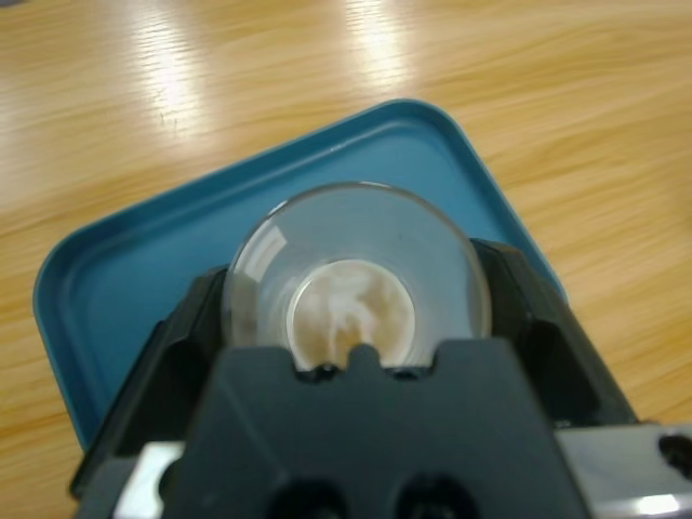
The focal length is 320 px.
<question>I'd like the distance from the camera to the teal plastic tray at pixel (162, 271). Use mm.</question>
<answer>approximately 174 millimeters</answer>
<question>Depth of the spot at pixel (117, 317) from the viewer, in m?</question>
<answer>approximately 0.168 meters</answer>
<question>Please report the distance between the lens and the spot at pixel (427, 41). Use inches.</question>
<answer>approximately 8.5 inches</answer>
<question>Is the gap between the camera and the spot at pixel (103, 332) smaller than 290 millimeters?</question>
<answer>yes</answer>
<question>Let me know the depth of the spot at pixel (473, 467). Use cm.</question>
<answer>approximately 4.2 centimeters</answer>
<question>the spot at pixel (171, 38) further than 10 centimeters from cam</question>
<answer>yes</answer>
